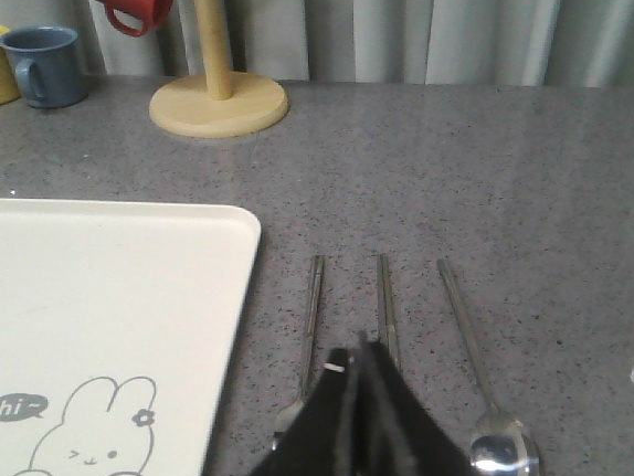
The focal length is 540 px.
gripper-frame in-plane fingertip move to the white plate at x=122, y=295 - Left by 160 mm and down by 96 mm
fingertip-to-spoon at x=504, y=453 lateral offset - Right by 77 mm
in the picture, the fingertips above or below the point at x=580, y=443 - Above
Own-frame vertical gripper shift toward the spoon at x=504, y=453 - Down
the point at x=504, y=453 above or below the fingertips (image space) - Below
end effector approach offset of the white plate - 236 mm
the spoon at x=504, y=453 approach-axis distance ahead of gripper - 134 mm
